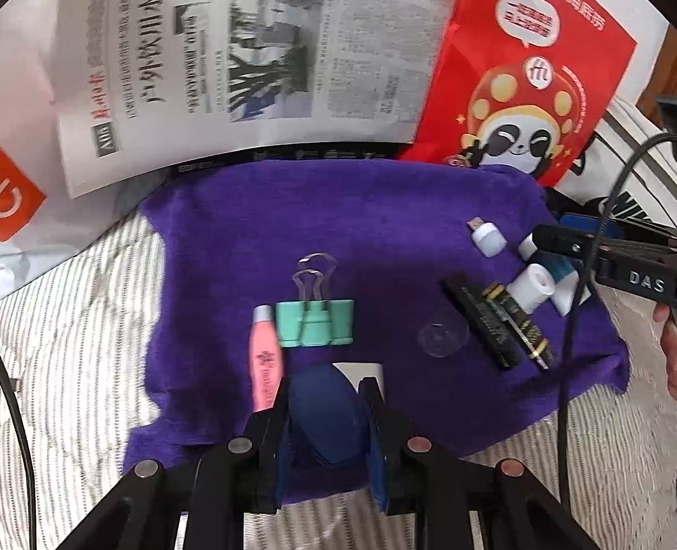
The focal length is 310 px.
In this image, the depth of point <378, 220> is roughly 244 millimetres.
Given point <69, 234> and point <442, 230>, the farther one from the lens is point <442, 230>.
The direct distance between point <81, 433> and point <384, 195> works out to 283 millimetres.
